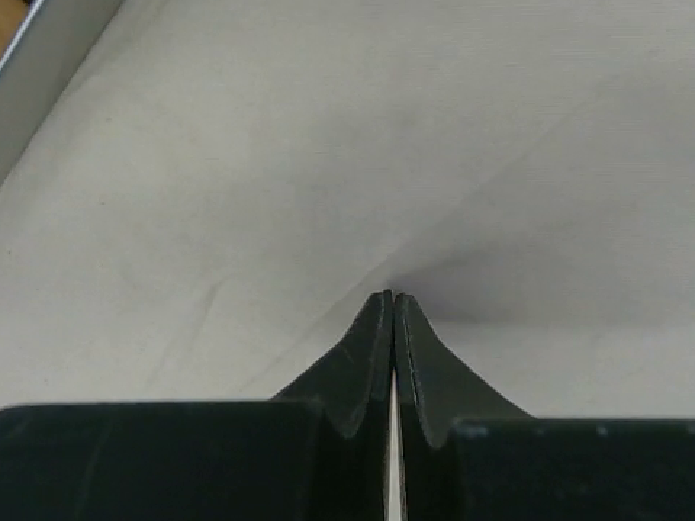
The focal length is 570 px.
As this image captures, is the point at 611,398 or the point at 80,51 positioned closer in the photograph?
the point at 80,51

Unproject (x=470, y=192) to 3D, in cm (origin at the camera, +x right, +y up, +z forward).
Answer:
(2.9, 1.6, 13.0)

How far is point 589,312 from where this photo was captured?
14.2 centimetres

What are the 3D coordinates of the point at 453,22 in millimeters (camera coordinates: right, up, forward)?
(21, 48, 111)

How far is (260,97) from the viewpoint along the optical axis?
128mm

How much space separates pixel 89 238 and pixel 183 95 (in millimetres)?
54

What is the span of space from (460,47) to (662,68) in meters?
0.041

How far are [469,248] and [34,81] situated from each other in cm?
10.6

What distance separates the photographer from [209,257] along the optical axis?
15.6 centimetres

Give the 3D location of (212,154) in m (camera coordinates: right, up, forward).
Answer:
(-0.032, 0.025, 0.139)

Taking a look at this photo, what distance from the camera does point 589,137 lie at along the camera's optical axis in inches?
4.63

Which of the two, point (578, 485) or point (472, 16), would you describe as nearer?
point (578, 485)

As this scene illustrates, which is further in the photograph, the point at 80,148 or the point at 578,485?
the point at 80,148

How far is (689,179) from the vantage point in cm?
11.8

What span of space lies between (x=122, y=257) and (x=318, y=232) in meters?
0.057

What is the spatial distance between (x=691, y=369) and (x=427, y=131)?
9.6 cm

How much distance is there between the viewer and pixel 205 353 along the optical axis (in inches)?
6.93

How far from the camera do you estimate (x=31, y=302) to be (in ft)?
0.583

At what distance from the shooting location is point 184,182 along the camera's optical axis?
0.144 metres

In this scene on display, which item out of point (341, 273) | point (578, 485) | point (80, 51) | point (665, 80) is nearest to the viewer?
point (578, 485)

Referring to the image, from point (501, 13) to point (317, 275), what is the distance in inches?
3.07

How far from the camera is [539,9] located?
0.106 m

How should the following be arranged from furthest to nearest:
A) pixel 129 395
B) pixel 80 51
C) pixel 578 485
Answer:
pixel 129 395 → pixel 80 51 → pixel 578 485
